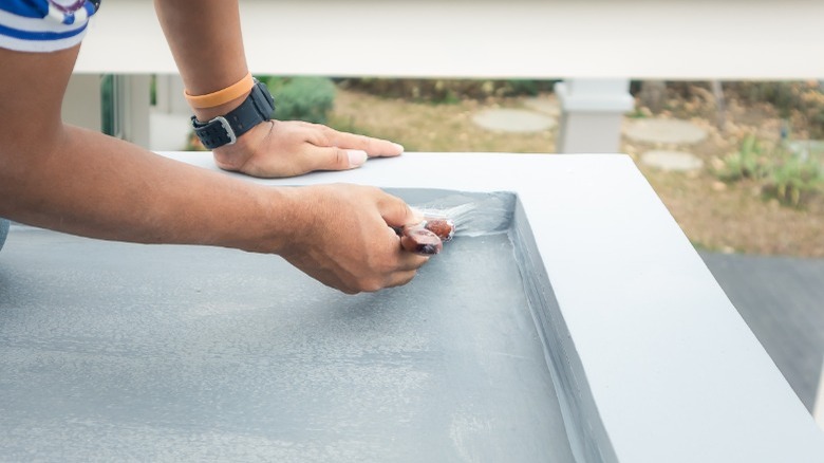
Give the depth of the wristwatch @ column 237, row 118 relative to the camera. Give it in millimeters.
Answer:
1322 mm
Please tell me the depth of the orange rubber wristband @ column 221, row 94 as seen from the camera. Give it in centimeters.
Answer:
130.5 cm
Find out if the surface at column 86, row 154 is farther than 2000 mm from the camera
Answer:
no
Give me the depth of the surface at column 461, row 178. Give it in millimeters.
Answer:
1347 mm
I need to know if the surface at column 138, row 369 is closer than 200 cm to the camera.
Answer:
yes
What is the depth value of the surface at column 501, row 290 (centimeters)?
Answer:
120.9 cm
